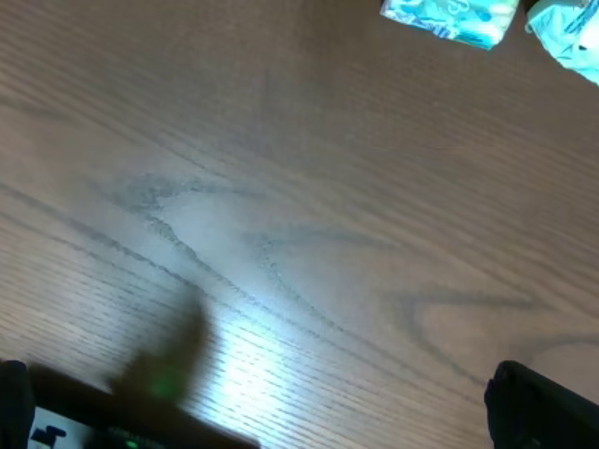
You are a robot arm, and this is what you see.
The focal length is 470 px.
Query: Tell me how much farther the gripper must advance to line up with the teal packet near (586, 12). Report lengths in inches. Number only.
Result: 8.3
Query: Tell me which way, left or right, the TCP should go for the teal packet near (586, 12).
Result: right
